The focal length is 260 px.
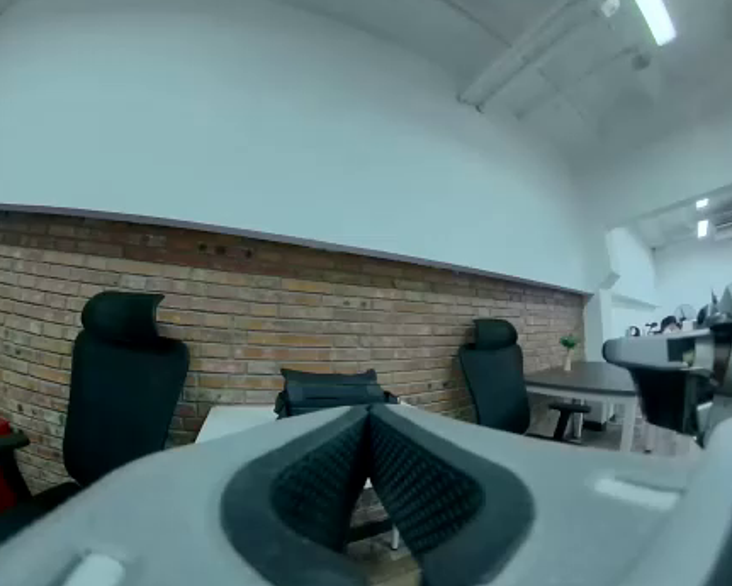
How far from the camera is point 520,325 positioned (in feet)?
5.502

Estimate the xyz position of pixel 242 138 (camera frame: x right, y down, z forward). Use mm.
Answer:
(-508, -627, 887)

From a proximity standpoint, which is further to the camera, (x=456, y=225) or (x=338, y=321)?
(x=456, y=225)

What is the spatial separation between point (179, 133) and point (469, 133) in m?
1.704

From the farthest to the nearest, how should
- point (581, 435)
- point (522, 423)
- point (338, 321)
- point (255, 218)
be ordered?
point (581, 435)
point (522, 423)
point (338, 321)
point (255, 218)

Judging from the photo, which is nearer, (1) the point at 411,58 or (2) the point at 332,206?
(2) the point at 332,206

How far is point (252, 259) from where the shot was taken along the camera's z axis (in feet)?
3.304

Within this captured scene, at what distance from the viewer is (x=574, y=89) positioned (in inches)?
59.60

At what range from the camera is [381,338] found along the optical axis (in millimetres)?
1202

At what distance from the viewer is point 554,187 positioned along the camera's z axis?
2001mm

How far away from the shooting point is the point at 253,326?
976 mm

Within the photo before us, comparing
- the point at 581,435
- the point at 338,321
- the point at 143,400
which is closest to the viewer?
the point at 143,400

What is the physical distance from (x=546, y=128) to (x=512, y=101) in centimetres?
66.4

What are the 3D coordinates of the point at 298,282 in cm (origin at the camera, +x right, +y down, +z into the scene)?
(-29.1, -4.3, 107.5)

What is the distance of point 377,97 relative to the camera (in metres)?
1.204

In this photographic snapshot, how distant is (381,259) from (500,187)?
105.6 centimetres

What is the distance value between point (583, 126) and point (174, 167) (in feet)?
11.664

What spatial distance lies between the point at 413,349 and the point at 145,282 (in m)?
1.226

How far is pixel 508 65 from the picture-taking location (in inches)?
49.91

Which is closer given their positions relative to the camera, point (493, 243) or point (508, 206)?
point (493, 243)

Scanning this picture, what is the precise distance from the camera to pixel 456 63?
1498 mm

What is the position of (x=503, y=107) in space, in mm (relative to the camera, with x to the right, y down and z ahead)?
(1264, -1697, 1861)

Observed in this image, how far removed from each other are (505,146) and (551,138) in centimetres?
124.9
